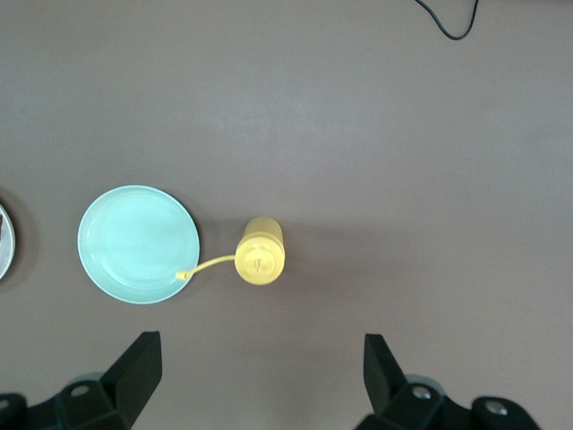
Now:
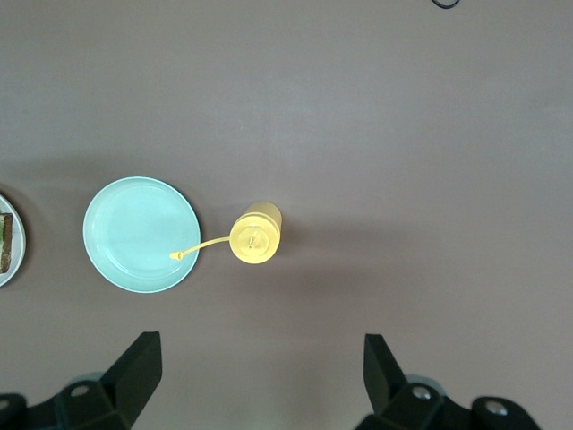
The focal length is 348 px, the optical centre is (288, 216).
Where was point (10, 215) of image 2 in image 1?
[0, 216]
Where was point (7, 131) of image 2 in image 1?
[2, 130]
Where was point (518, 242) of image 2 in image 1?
[510, 268]
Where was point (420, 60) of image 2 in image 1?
[427, 87]
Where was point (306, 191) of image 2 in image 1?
[308, 209]
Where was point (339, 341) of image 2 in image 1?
[332, 358]
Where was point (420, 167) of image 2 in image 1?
[421, 191]
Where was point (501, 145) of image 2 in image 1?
[499, 175]
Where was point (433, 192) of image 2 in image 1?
[432, 216]
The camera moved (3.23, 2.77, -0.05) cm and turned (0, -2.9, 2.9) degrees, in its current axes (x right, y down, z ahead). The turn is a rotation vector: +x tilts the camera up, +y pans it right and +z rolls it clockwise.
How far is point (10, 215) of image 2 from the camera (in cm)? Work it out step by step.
In image 1: (0, 216)
Lens distortion: small
With the camera's turn undone = (0, 216) rotated by (0, 2.9, -2.9) degrees = (29, 230)
Disparity in x = 29 − 10 = 19 px
Pixels from centre = 29 − 288 = -259 px
Depth = (focal length × move right − pixels from centre × move ahead) ÷ disparity = (348 × 3.23 − (-259) × (-0.05)) ÷ 19 = (1124.04 − 12.95) ÷ 19 = 1111.09 ÷ 19 = 58.5 cm
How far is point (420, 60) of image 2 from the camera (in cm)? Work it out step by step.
In image 1: (427, 87)
Lens distortion: small
With the camera's turn undone = (427, 87) rotated by (0, 2.9, -2.9) degrees = (441, 77)
Disparity in x = 441 − 420 = 21 px
Pixels from centre = 441 − 288 = 153 px
Depth = (focal length × move right − pixels from centre × move ahead) ÷ disparity = (348 × 3.23 − 153 × (-0.05)) ÷ 21 = (1124.04 − (-7.65)) ÷ 21 = 1131.69 ÷ 21 = 53.9 cm
